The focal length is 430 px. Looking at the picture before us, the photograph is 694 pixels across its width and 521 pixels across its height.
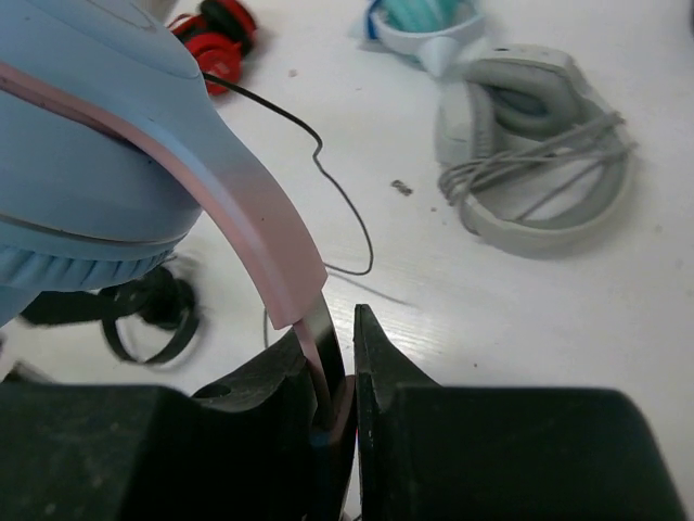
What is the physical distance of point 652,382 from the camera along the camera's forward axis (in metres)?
0.366

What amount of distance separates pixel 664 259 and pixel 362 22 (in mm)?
453

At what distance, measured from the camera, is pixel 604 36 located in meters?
0.488

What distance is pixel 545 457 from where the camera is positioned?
0.103 feet

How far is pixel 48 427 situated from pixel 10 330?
791mm

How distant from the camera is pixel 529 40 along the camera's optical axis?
51.8 centimetres

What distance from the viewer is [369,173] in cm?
52.7

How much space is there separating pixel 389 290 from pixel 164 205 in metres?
0.387

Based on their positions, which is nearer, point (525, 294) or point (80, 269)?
point (80, 269)

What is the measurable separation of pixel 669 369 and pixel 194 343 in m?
0.500

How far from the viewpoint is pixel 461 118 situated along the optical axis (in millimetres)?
406

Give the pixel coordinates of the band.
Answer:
(271, 250)

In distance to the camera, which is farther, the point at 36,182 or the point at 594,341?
the point at 594,341

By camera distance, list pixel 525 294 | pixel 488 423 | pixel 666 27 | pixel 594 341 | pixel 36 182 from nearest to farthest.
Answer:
1. pixel 488 423
2. pixel 36 182
3. pixel 594 341
4. pixel 525 294
5. pixel 666 27

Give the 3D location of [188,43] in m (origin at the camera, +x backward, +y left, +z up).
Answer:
(-0.582, 0.233, 0.294)

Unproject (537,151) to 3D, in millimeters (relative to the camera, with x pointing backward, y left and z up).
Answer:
(-404, -172, 101)

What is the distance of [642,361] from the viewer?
37.4 cm

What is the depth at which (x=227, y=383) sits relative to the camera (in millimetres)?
80
